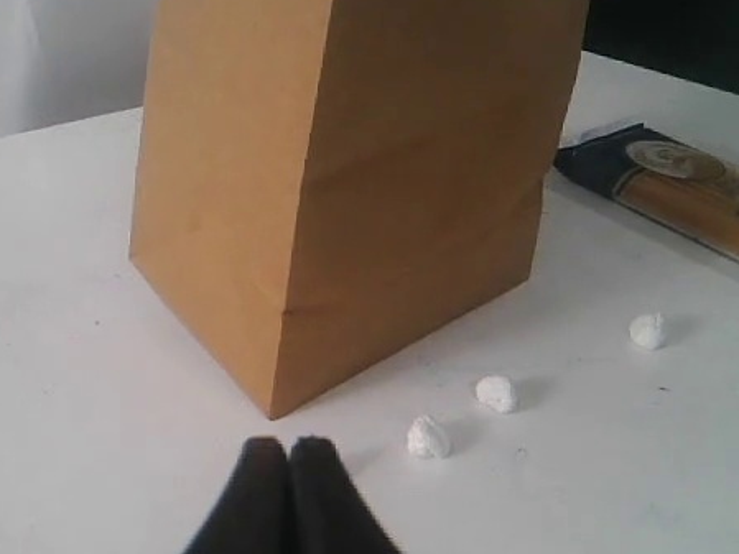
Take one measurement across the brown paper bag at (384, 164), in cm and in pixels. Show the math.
Physical span ≈ 22.2 cm
Opposite edges: (141, 139), (541, 181)
Span in pixels = sqrt((541 - 141)^2 + (181 - 139)^2) = 402 px
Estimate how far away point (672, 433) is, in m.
0.387
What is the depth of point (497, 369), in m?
0.431
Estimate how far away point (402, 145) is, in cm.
34.3
